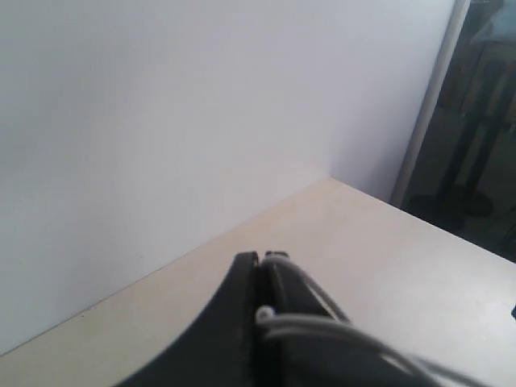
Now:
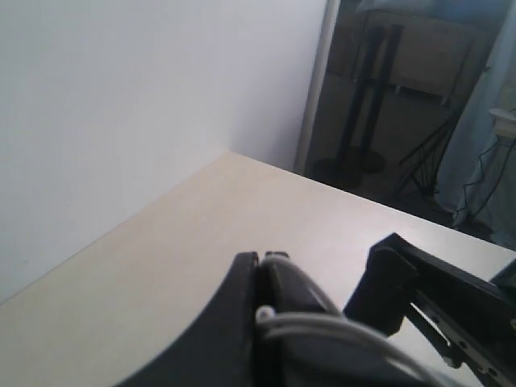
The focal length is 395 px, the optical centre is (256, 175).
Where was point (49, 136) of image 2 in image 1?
[177, 149]
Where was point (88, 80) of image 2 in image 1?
[215, 101]
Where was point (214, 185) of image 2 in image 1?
[311, 210]
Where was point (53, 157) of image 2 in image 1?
[177, 168]
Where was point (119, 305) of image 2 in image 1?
hidden
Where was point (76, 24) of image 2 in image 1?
[213, 51]
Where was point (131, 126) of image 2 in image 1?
[244, 146]
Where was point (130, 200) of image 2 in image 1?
[233, 214]
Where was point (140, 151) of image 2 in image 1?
[248, 170]
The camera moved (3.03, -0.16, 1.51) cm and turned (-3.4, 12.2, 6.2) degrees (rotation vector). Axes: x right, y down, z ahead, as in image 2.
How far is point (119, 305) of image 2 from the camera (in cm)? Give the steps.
In image 1: hidden, so can't triangulate
Estimated depth ≈ 56.6 cm
